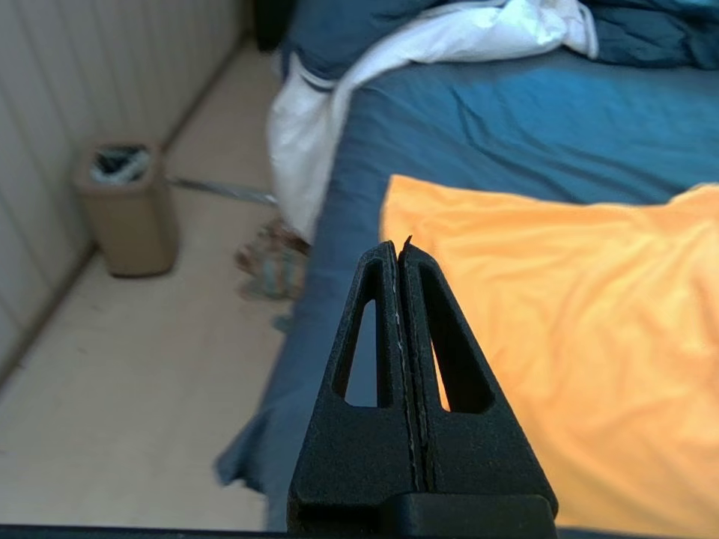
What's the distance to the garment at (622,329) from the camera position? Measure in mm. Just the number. 493
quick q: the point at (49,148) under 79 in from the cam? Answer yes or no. yes
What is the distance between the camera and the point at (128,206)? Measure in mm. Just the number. 1099
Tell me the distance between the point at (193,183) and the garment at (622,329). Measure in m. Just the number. 1.321
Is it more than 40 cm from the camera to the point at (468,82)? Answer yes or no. yes
